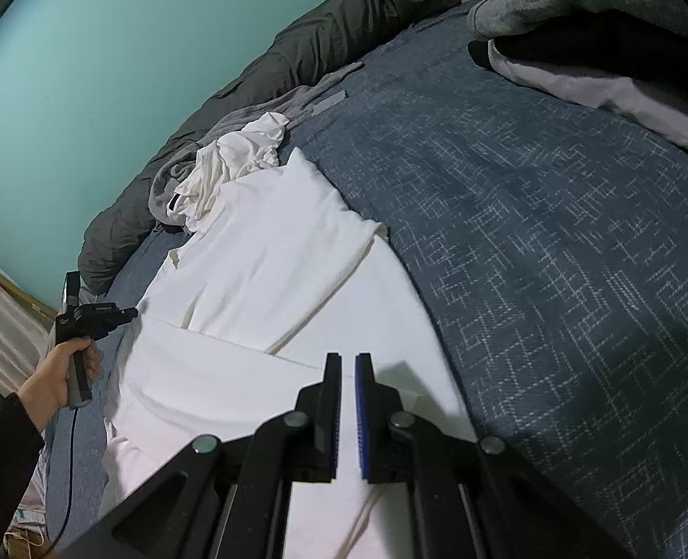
Query: Depth estimate for the T-shirt seen at (277, 257), please.
Result: Approximately 25.1 centimetres.
Query: Find the distance between the spot at pixel (278, 453) and the camera.
Result: Approximately 6.3 centimetres.
Query: Which has the larger distance to the camera, the spot at pixel (174, 426) or the spot at pixel (412, 440)?
Result: The spot at pixel (174, 426).
Query: Depth to the spot at pixel (232, 426), please.
Result: Approximately 17.1 centimetres.
Query: Estimate the real-world distance between the spot at pixel (285, 276) and the T-shirt seen at (277, 257).
Result: Approximately 3.3 centimetres.
Query: distance from camera to the spot at pixel (176, 315)?
Result: Approximately 32.5 centimetres.
Query: Verify: the spot at pixel (285, 276) has smaller depth from the camera than the spot at pixel (501, 156).
Result: No.
